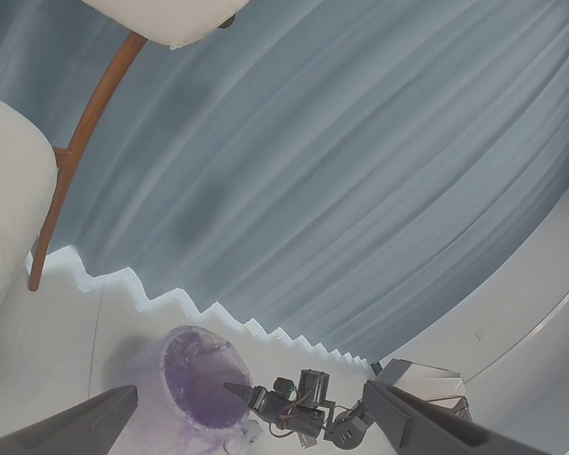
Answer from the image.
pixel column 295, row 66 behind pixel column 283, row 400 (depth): 11.5 cm
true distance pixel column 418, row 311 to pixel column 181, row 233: 157.1 cm
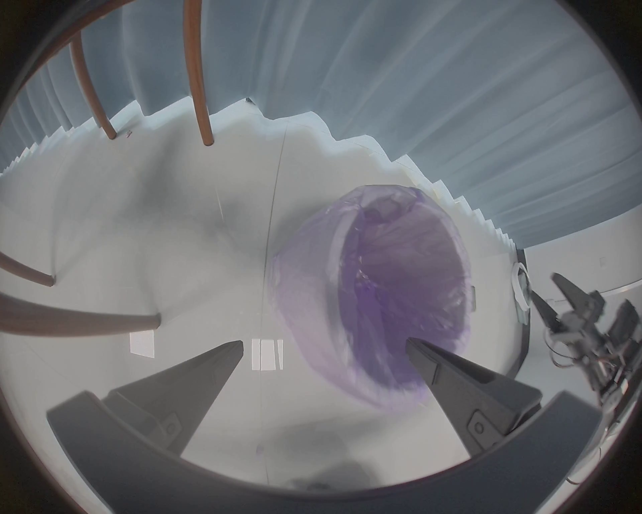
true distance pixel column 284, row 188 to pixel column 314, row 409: 48.1 cm
